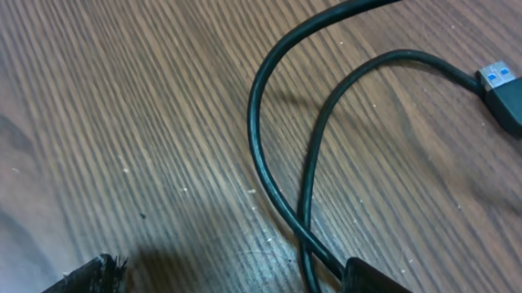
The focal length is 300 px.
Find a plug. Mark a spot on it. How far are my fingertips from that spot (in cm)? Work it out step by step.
Where the fingertips would meet: at (234, 271), depth ≈ 9.5 cm
Plug: at (506, 99), depth ≈ 14.0 cm
Ahead = object depth − fingertip depth = 14.0 − 9.5 = 4.5 cm
Right of the fingertips ≈ 12.9 cm
Down from the fingertips ≈ -6.5 cm
Distance = √(ahead² + right² + down²) = √(4.5² + 12.9² + (-6.5)²) = 15.1 cm
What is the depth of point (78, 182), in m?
0.11
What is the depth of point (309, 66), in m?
0.14
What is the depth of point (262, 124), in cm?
13.2
